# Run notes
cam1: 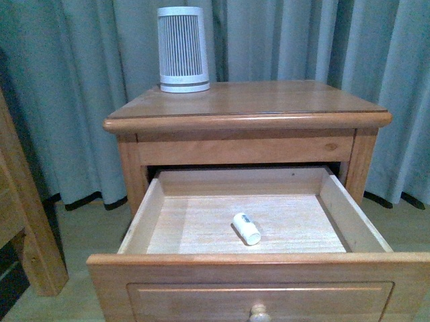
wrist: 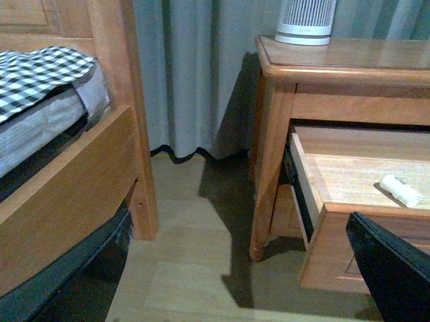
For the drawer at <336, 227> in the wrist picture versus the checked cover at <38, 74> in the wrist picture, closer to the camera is the drawer.
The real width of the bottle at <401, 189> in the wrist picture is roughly 2.4 cm.
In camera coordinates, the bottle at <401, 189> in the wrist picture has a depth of 31.6 cm.
